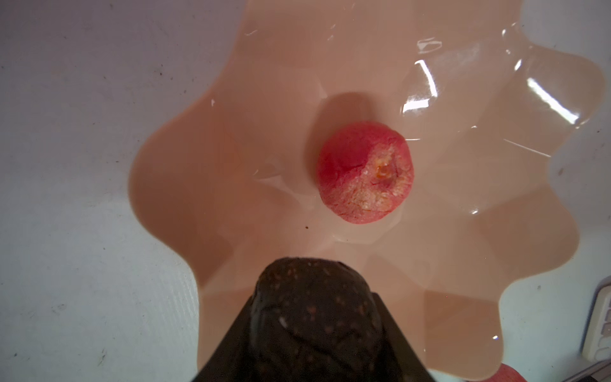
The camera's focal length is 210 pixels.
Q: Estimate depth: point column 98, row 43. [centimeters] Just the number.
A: 11.7
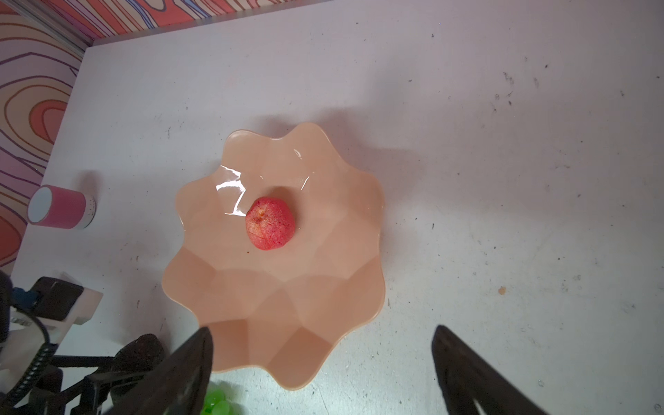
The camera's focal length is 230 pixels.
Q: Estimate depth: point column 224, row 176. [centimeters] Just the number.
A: 30.4
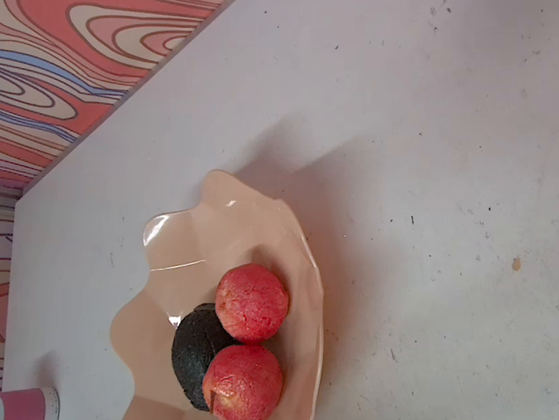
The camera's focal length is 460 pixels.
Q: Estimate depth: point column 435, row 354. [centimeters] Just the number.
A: 30.3
